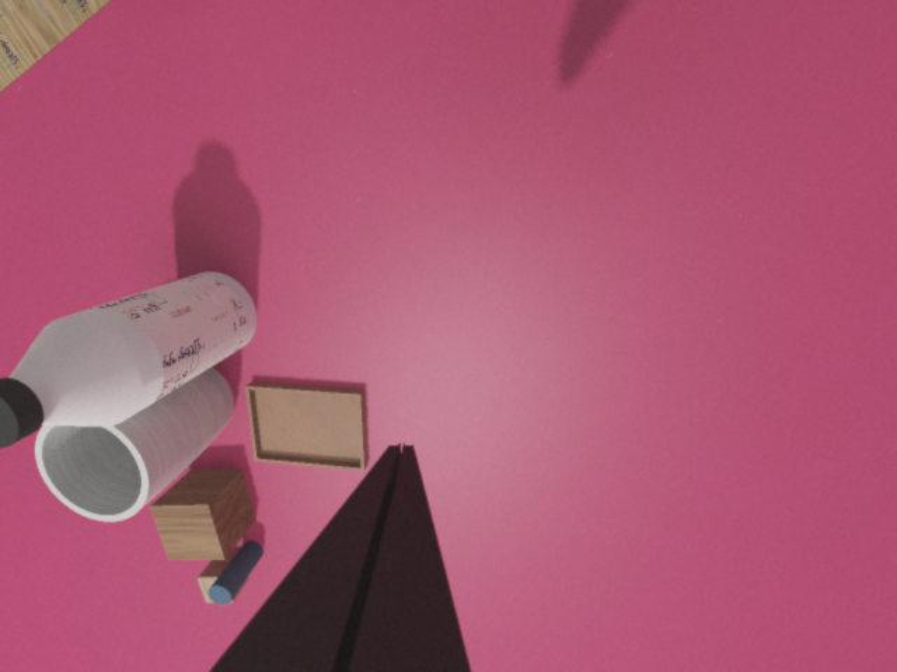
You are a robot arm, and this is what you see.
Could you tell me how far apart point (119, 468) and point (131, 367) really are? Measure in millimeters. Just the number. 147
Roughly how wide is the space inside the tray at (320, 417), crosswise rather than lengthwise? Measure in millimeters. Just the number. 62
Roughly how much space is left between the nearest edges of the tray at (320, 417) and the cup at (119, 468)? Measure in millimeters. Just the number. 17
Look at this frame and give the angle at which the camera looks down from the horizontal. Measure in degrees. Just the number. 70
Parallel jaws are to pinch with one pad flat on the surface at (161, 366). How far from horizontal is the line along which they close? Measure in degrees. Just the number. 0
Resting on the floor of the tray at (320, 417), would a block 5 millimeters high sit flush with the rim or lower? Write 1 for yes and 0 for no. 1
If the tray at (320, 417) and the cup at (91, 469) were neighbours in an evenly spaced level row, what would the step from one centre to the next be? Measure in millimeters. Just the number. 100
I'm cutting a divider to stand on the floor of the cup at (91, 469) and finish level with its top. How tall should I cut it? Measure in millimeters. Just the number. 106
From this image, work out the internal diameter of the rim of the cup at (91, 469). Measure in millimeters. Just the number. 69
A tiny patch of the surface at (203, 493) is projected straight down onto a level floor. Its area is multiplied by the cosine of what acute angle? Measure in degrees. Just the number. 90
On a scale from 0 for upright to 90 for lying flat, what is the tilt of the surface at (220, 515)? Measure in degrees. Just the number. 0
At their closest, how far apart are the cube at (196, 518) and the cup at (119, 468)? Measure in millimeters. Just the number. 31
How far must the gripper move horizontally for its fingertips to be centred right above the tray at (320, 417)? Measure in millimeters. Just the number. 174
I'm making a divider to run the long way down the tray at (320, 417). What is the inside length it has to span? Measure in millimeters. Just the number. 89
